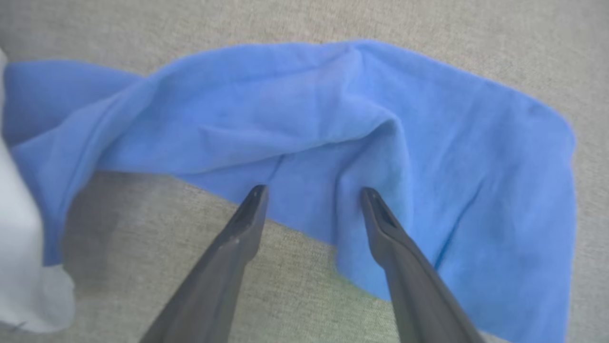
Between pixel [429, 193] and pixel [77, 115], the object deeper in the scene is pixel [429, 193].
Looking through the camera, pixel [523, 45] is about 14 centimetres away.
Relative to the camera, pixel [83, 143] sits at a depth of 9 centimetres.
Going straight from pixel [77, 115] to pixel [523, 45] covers 24 centimetres.
